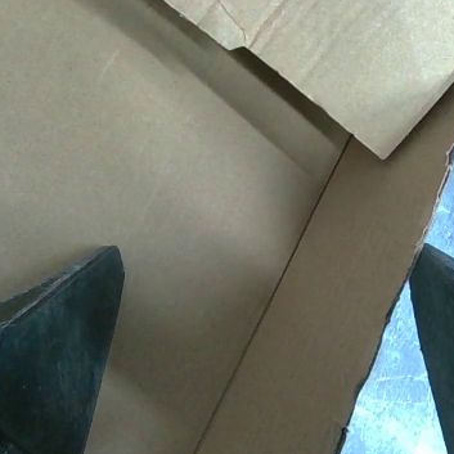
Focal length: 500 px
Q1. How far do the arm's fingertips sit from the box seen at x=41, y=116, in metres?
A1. 0.076 metres

